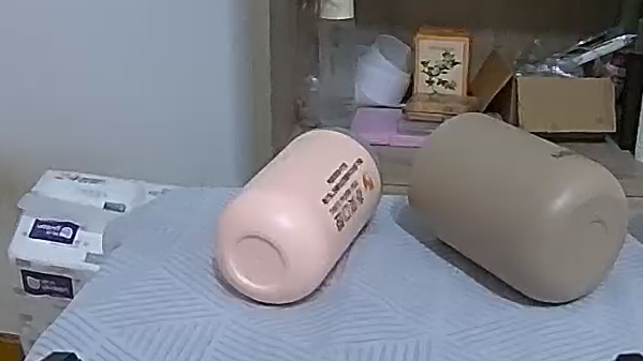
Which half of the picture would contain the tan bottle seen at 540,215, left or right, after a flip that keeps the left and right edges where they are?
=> Right.
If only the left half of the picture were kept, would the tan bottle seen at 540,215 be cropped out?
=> Yes.
